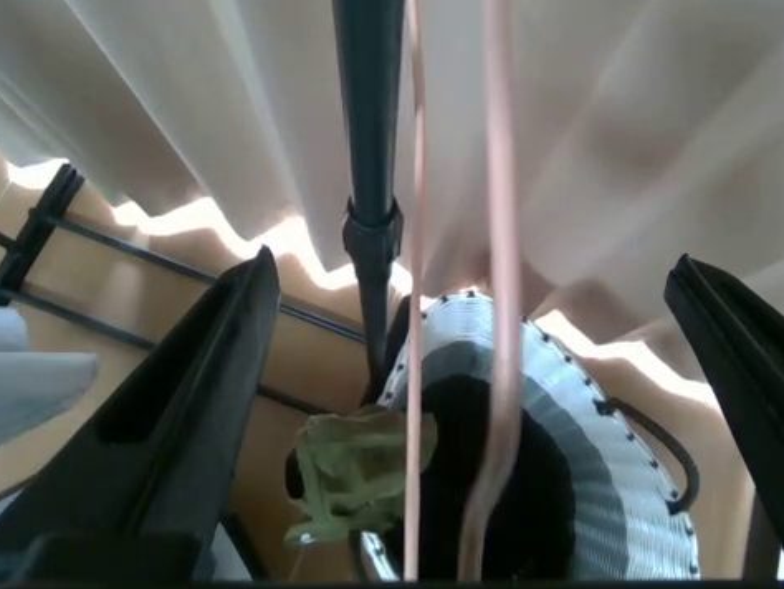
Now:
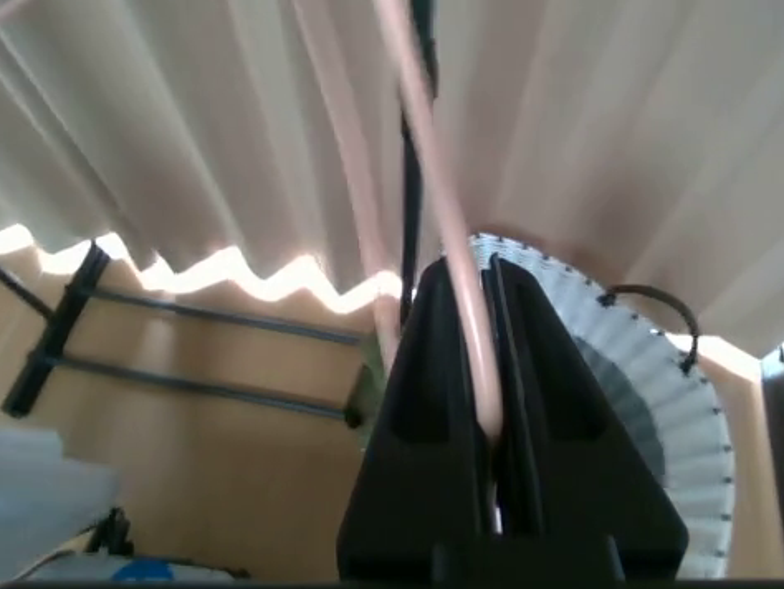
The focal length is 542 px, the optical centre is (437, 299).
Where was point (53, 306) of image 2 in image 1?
[13, 235]
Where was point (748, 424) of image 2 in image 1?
[730, 489]
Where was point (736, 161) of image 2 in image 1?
out of view
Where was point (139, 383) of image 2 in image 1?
[100, 333]
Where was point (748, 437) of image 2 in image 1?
[726, 502]
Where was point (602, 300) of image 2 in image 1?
[599, 405]
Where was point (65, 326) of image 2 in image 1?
[27, 256]
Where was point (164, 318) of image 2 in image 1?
[133, 264]
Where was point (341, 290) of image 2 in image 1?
[328, 265]
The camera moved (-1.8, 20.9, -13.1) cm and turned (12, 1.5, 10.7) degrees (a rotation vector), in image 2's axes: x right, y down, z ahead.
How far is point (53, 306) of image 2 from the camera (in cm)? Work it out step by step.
Same point in image 1: (13, 235)
Lens distortion: too large to triangulate
Estimated depth ≈ 108.2 cm
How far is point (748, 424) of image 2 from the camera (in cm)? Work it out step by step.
Same point in image 1: (730, 489)
Lens distortion: small
With the camera's turn undone = (730, 489) rotated by (-12, -1.5, -10.7) degrees = (781, 560)
Parallax in y = 560 − 424 = 136 px
Pixels from centre = 560 − 299 = 261 px
Depth = (focal length × move down − pixels from centre × move ahead) ÷ parallax = (542 × 20.9 − 261 × (-13.1)) ÷ 136 = (11327.8 − (-3419.1)) ÷ 136 = 14746.9 ÷ 136 = 108.4 cm
